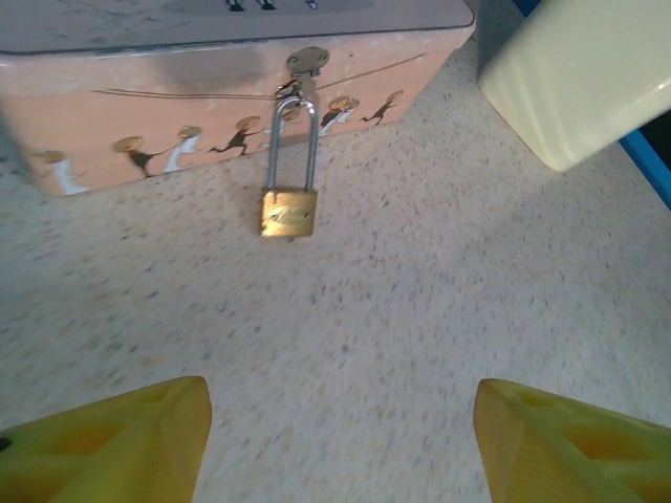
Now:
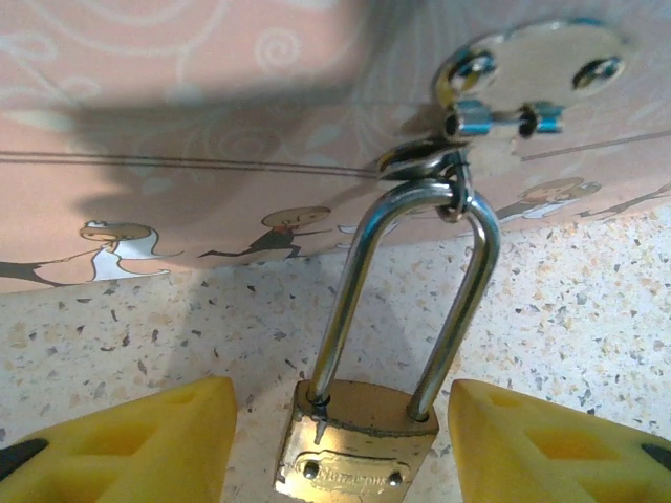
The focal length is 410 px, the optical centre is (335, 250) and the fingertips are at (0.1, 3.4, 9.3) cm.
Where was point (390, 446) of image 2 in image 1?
[301, 199]
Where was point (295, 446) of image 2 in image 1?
[267, 208]
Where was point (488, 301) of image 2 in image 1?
[333, 164]
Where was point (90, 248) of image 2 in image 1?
[174, 144]
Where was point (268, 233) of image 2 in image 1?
[237, 133]
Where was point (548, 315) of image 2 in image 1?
[361, 167]
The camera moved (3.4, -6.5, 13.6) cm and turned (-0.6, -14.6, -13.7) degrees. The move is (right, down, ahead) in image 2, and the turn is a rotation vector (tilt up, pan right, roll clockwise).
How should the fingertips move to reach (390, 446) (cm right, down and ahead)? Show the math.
Match in image 1: (301, 199)
Lens distortion: small
Without the rotation = (301, 199) rotated by (0.6, 14.6, 13.7) degrees = (419, 200)
Shift in y = 200 − 446 = -246 px
Pixels from centre = 200 − 250 = -50 px
Depth = (focal length × move down − pixels from centre × move ahead) ÷ shift = (410 × (-6.5) − (-50) × 13.6) ÷ (-246) = (-2665 − (-680)) ÷ (-246) = -1985 ÷ (-246) = 8.1 cm
Right of the camera = (x − centre x) × depth ÷ focal length = (390 − 335) × 8.1 ÷ 410 = 1.1 cm
Down from the camera = (y − centre y) × depth ÷ focal length = (446 − 250) × 8.1 ÷ 410 = 3.9 cm
Offset = (right, down, depth) − fingertips = (1.1, 3.9, 8.1) − (0.1, 3.4, 9.3) = (1.0, 0.5, -1.2) cm
Between the fingers? yes
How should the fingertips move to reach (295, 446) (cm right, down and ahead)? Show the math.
Match in image 1: (267, 208)
Lens distortion: small
Without the rotation = (267, 208) rotated by (0.6, 14.6, 13.7) degrees = (384, 202)
Shift in y = 202 − 446 = -244 px
Pixels from centre = 202 − 250 = -48 px
Depth = (focal length × move down − pixels from centre × move ahead) ÷ shift = (410 × (-6.5) − (-48) × 13.6) ÷ (-244) = (-2665 − (-652.8)) ÷ (-244) = -2012.2 ÷ (-244) = 8.2 cm
Right of the camera = (x − centre x) × depth ÷ focal length = (295 − 335) × 8.2 ÷ 410 = -0.8 cm
Down from the camera = (y − centre y) × depth ÷ focal length = (446 − 250) × 8.2 ÷ 410 = 3.9 cm
Offset = (right, down, depth) − fingertips = (-0.8, 3.9, 8.2) − (0.1, 3.4, 9.3) = (-0.9, 0.5, -1.1) cm
Between the fingers? yes
